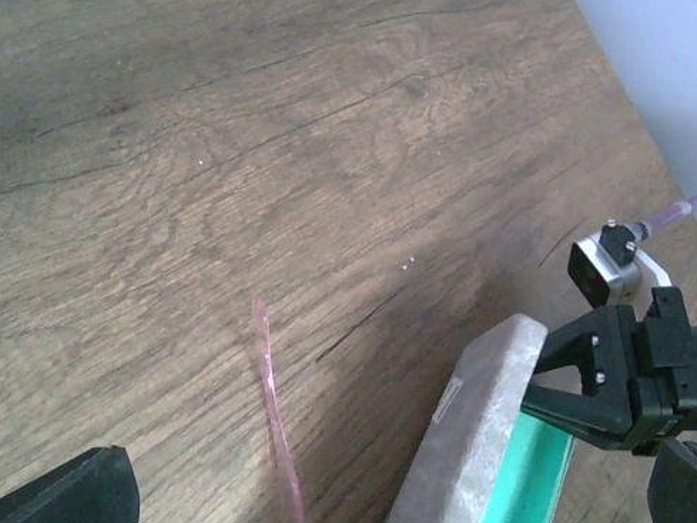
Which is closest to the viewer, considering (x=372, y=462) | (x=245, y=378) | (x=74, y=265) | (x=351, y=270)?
(x=74, y=265)

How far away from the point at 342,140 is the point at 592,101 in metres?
0.274

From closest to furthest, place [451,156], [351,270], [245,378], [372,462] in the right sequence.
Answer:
1. [245,378]
2. [372,462]
3. [351,270]
4. [451,156]

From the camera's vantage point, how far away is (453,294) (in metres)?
0.351

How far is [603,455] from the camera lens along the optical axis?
382 mm

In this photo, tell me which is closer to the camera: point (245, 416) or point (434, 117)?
point (245, 416)

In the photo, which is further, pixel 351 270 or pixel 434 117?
pixel 434 117

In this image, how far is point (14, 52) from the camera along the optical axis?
261 mm

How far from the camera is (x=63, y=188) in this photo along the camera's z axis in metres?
0.256

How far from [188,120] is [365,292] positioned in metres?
0.131

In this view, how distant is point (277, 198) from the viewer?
12.09 inches

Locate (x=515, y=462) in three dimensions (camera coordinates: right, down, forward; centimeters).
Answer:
(10.0, 12.0, 32.4)

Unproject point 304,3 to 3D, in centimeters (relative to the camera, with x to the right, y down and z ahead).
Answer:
(-2.7, -15.9, 35.0)

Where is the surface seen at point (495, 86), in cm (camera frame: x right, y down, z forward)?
(11.2, -13.4, 42.2)

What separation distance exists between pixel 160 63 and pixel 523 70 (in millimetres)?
288

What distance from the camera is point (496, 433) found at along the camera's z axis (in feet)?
0.804

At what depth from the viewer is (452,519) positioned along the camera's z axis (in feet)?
0.729

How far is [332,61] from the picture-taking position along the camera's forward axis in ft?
1.148

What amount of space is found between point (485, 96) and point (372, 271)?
0.589ft

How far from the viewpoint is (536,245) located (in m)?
0.401

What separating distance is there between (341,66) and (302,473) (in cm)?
24.0

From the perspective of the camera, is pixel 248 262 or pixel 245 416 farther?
pixel 248 262

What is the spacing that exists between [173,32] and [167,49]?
11 mm
